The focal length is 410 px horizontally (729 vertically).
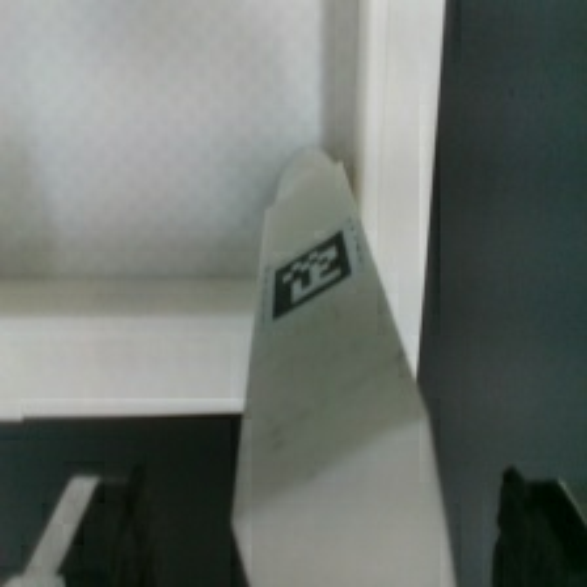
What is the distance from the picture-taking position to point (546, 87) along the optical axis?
0.613 ft

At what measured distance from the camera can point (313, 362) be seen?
0.08 meters

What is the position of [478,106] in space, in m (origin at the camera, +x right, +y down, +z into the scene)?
(0.081, -0.046, 0.187)

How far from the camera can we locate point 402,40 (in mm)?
154

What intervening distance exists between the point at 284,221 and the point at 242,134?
5.4cm

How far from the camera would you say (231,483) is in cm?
22.3

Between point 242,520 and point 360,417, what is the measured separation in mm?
21

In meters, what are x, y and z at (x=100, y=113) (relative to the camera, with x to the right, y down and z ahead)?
(-0.086, -0.043, 0.182)

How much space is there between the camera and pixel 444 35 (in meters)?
0.18

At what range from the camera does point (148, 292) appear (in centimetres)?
19.0

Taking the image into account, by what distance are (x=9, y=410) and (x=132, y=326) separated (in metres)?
0.06

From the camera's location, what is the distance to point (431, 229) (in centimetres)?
19.8

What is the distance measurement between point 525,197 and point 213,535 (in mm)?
188

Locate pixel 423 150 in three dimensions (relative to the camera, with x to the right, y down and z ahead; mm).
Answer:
(49, -30, 162)

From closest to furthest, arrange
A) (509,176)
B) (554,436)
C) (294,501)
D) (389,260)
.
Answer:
(294,501)
(389,260)
(509,176)
(554,436)

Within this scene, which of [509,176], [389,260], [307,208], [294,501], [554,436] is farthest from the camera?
[554,436]

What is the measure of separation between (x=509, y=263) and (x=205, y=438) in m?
0.16

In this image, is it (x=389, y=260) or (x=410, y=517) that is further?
(x=389, y=260)

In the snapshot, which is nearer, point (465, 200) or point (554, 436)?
point (465, 200)

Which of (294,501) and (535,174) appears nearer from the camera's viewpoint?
(294,501)

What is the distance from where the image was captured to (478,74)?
0.18 m

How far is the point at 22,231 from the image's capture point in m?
0.19
